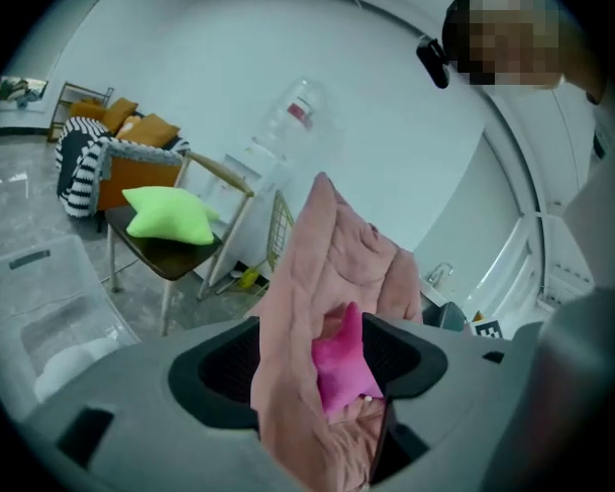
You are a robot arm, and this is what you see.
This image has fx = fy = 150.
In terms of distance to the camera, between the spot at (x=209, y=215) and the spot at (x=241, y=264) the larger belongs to the spot at (x=241, y=264).
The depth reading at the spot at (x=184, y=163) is 51.3 centimeters.
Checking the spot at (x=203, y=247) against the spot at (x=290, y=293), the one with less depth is the spot at (x=290, y=293).
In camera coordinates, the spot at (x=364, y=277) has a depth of 54.2 centimeters.
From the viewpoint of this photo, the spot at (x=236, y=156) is 63.2 centimeters away.
